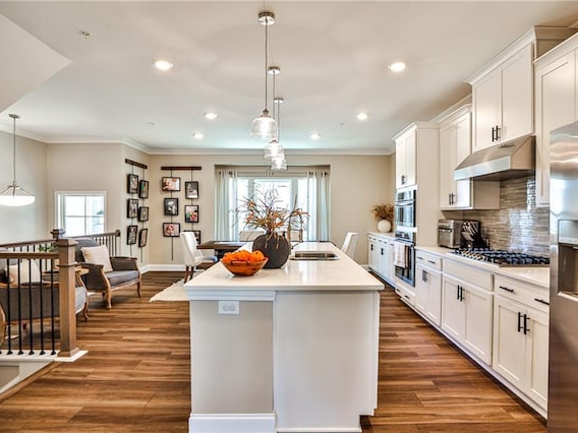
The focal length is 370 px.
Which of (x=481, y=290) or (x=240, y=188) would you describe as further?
(x=240, y=188)

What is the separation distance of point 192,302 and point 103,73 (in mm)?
2719

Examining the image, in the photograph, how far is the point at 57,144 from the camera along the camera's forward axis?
6.83 metres

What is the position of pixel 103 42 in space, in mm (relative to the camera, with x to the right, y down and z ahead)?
(-1482, -1391, 2924)

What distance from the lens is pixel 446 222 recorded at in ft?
14.7

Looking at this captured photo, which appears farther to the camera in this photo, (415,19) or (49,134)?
(49,134)

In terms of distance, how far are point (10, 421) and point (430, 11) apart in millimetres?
3795

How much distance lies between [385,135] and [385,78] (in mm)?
2903

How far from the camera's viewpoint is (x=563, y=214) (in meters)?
1.88

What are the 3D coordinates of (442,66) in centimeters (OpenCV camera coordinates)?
(141, -138, 346)

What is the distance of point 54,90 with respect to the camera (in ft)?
13.5

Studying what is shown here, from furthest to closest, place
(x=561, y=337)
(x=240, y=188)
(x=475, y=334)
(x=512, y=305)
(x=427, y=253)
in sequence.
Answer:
(x=240, y=188) > (x=427, y=253) > (x=475, y=334) > (x=512, y=305) > (x=561, y=337)

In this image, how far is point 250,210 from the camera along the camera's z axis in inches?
105

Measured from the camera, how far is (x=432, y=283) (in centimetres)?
406

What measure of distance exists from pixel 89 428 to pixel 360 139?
5.96m

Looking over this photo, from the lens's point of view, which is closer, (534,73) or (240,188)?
(534,73)

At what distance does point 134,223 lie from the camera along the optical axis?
24.1ft

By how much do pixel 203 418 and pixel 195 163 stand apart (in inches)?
256

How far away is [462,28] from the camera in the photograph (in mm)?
2769

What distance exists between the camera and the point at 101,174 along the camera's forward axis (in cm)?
681

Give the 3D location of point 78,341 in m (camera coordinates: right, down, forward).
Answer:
(-2.14, 1.27, 3.72)

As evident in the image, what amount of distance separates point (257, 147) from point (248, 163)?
1.60 ft

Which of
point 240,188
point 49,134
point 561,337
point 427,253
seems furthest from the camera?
point 240,188
